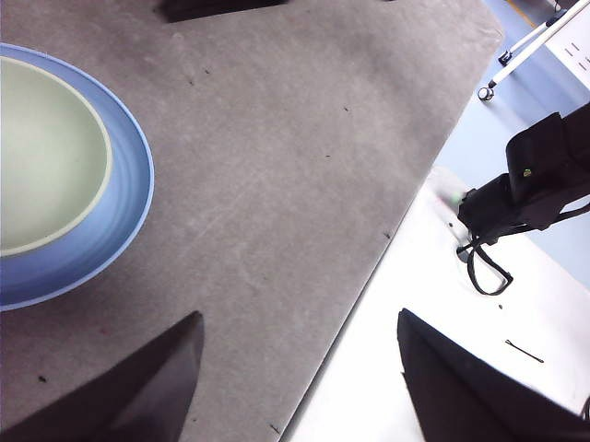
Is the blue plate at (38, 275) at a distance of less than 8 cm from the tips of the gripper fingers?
No.
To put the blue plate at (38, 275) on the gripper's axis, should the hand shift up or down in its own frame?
down
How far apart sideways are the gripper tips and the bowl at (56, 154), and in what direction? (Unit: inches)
left by 6.3
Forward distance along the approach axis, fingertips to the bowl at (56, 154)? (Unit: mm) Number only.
167
